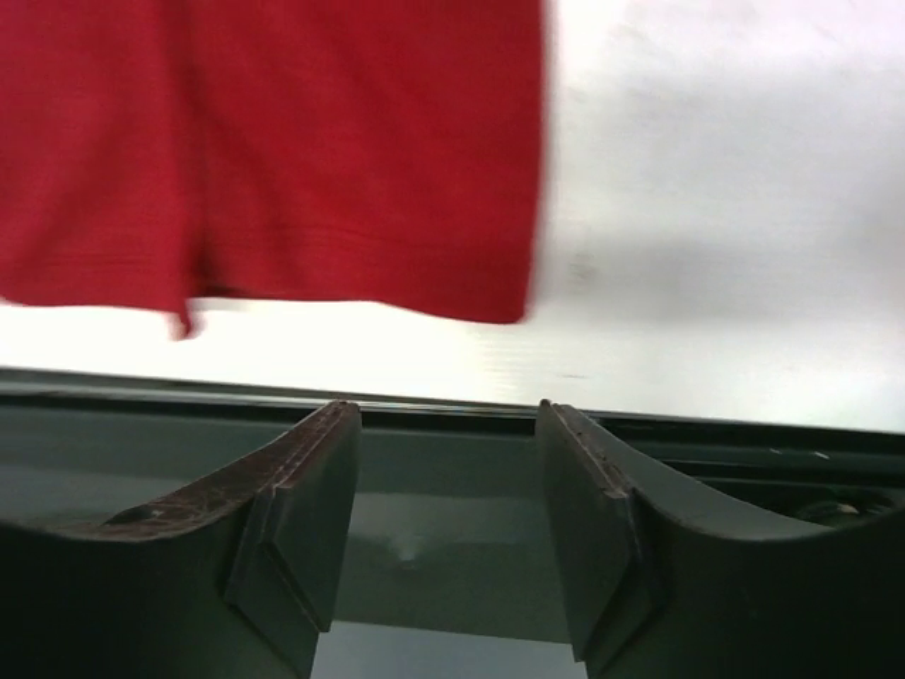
Lateral shift needed to align the end effector with the red cloth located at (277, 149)? A rough figure will do.
Answer:
2 inches to the left
